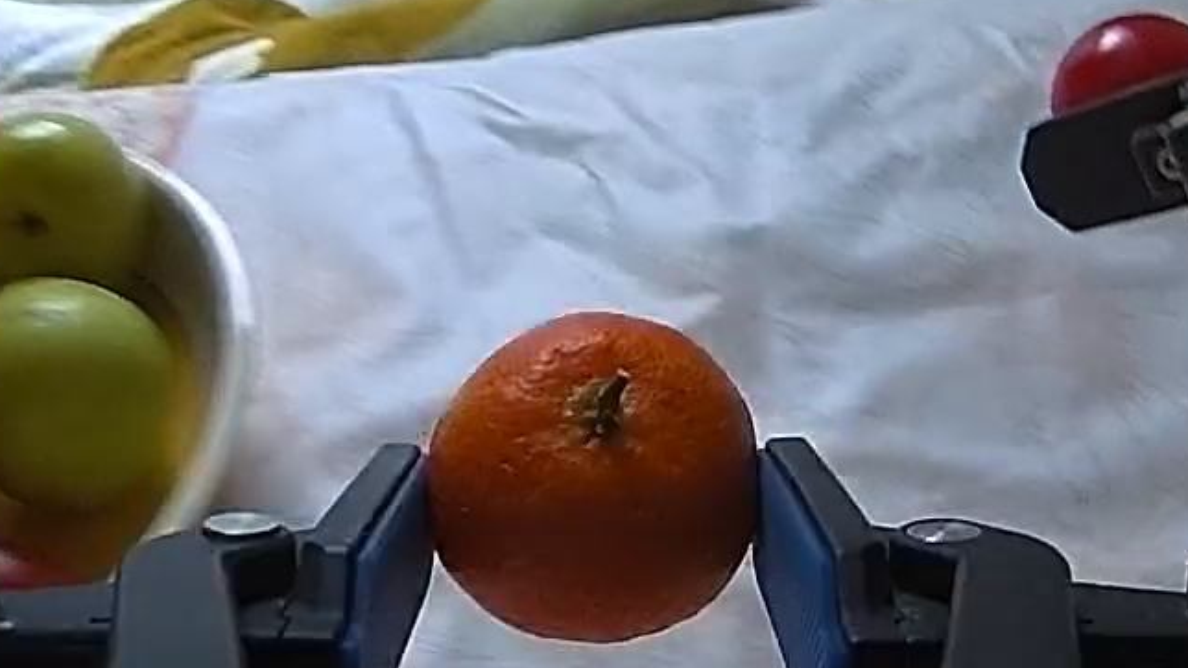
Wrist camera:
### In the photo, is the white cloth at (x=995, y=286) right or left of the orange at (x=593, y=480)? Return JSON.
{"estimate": "right"}

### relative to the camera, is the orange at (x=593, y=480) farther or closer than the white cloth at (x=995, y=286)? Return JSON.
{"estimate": "closer"}

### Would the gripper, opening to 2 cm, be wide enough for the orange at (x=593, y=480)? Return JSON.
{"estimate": false}

